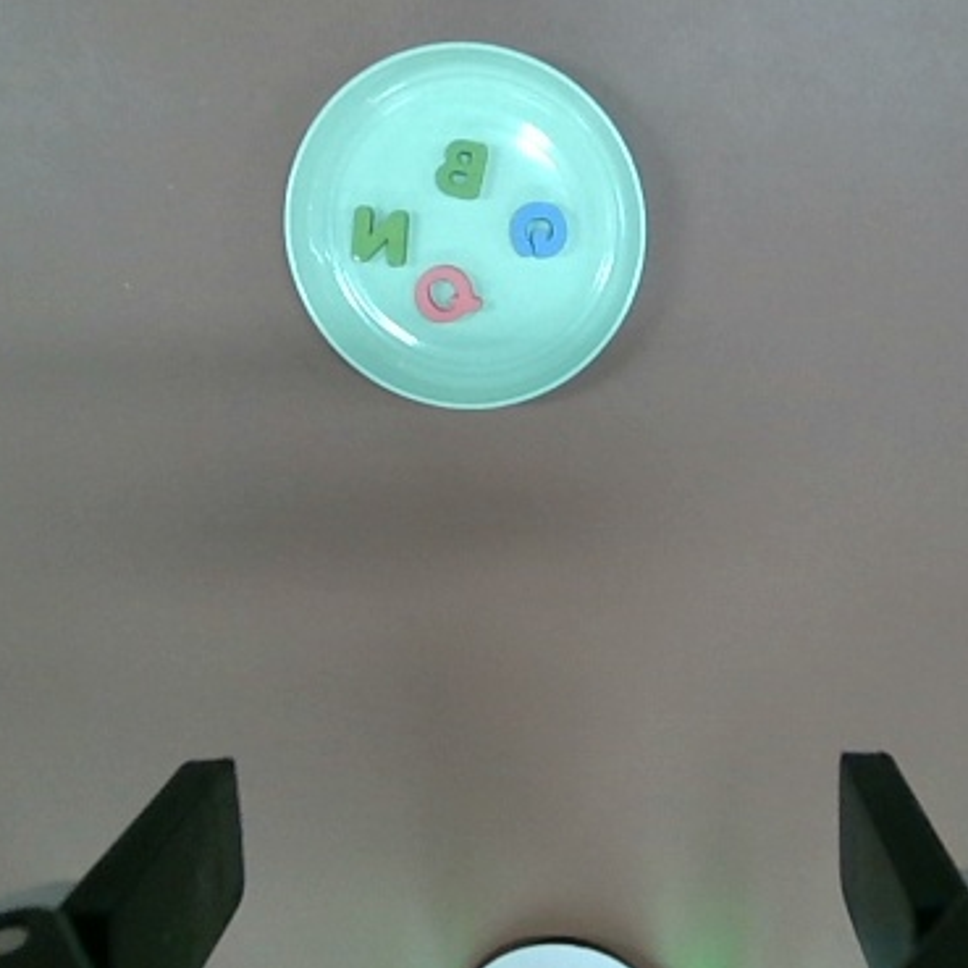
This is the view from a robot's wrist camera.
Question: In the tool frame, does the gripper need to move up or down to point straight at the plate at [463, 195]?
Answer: Up.

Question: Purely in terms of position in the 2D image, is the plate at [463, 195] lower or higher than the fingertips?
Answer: Higher.

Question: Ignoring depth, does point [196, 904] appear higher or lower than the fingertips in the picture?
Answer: Lower.

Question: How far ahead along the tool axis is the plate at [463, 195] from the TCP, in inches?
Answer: 16.7 in.

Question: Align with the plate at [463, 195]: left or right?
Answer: Left.

